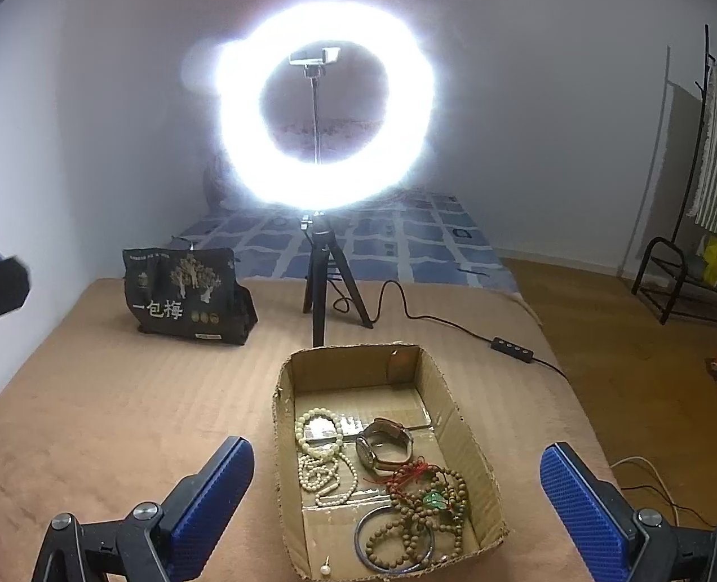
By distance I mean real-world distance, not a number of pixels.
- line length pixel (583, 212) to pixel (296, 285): 67.4 in.
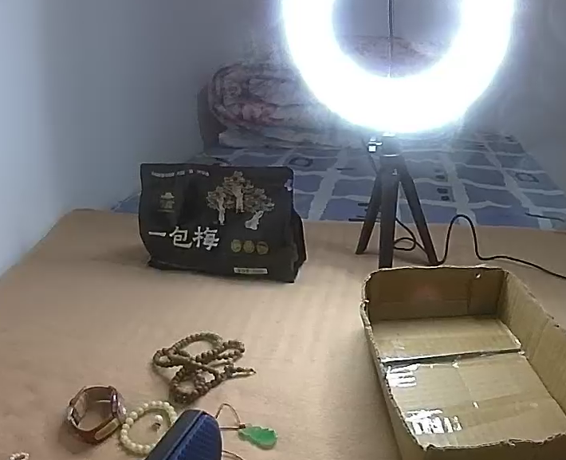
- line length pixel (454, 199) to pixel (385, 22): 20.4 in.
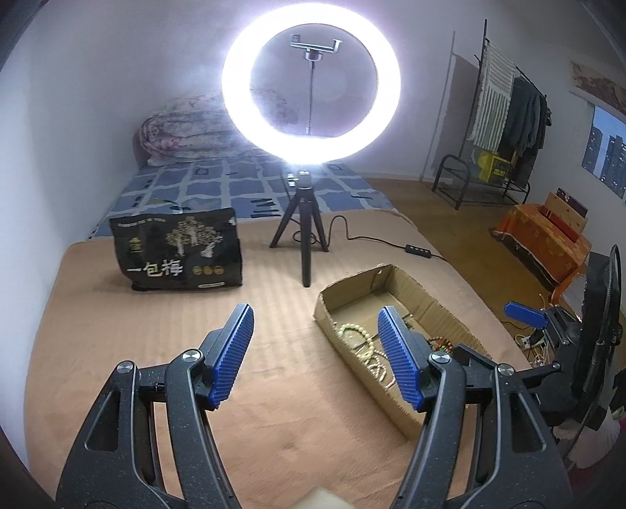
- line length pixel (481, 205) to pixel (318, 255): 86.3 in.
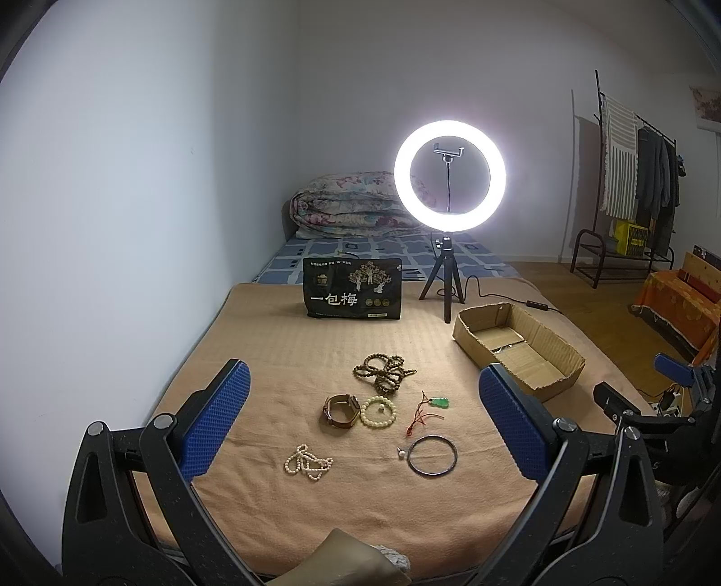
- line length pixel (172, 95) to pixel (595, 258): 123.0 in.
